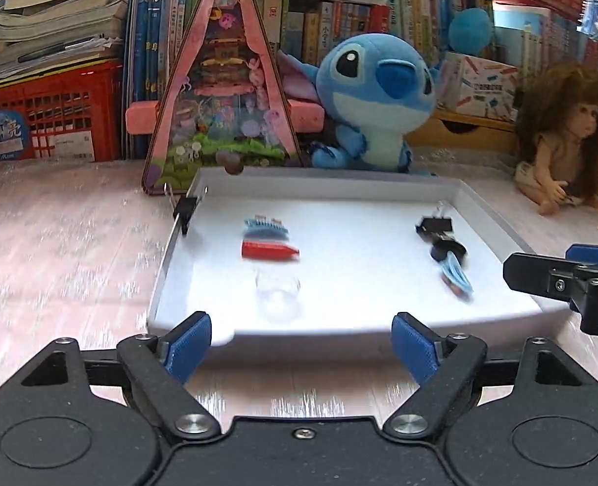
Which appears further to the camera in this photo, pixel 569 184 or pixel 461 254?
pixel 569 184

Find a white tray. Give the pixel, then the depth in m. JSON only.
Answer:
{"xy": [355, 280], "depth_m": 0.281}

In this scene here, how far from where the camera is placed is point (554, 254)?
0.339m

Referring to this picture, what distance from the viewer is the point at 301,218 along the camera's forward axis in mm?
352

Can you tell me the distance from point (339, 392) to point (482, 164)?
0.470 m

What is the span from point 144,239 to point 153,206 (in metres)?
0.064

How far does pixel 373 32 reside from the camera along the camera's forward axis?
0.437 metres

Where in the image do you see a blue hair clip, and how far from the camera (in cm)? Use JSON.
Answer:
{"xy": [265, 227], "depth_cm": 31.5}

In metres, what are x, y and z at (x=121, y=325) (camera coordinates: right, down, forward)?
(-0.117, 0.055, 0.217)

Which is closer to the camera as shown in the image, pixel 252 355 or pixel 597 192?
pixel 252 355

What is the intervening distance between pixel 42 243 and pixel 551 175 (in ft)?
2.187

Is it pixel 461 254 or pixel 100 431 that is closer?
pixel 100 431

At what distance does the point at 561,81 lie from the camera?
0.387 meters

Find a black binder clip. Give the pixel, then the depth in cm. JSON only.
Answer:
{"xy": [435, 227], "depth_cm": 33.7}

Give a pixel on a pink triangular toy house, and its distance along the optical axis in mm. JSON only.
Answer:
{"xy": [223, 116], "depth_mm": 368}

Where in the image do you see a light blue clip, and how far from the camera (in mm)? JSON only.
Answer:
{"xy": [456, 277], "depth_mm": 276}

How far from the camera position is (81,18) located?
1.049 feet

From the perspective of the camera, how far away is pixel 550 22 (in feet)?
1.465

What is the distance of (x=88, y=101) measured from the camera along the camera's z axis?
15.21 inches

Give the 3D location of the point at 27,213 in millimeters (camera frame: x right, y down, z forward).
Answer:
(-292, -28, 313)

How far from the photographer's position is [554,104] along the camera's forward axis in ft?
1.344

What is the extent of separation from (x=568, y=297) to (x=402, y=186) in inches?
11.18

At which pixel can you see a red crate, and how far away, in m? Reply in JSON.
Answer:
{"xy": [37, 116], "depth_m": 0.381}
